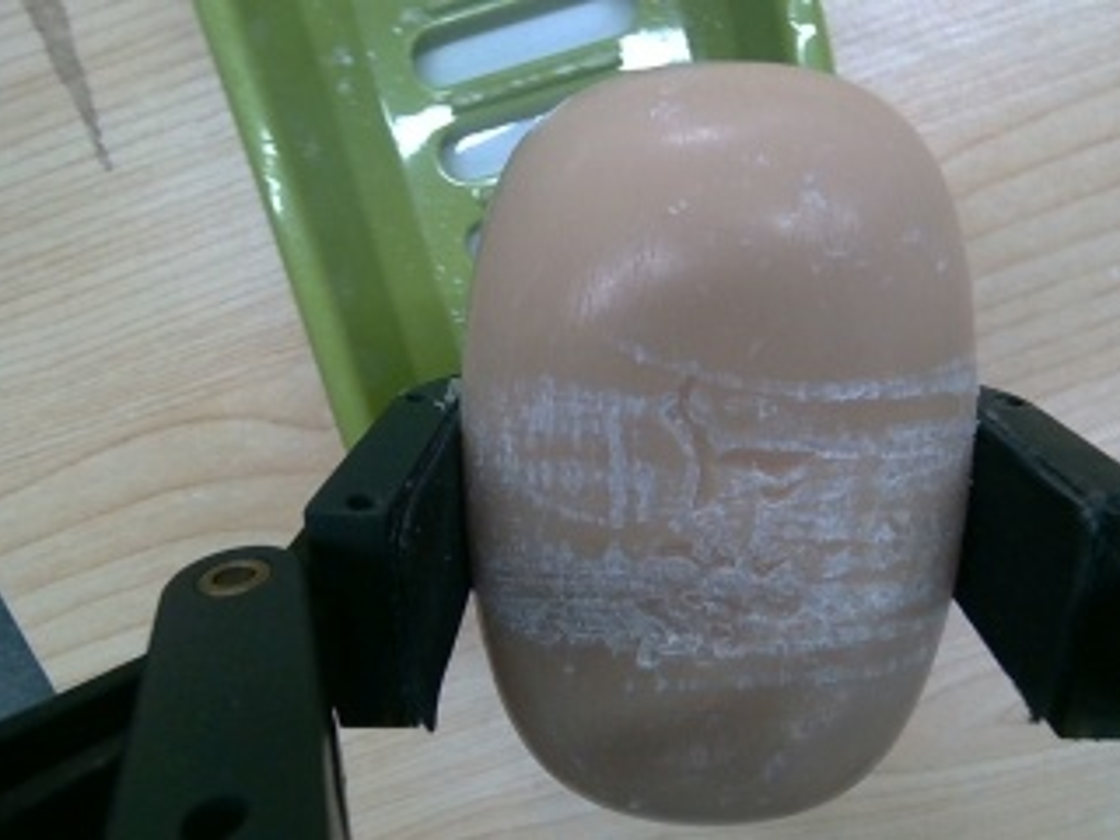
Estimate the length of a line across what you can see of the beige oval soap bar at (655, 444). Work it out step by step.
Physical size ≈ 5.3 cm
Edge pixels: (467, 444), (967, 444)
Size in pixels = 967 - 467 = 500 px
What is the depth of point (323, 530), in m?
0.07
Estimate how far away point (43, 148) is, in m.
0.16
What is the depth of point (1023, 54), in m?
0.14
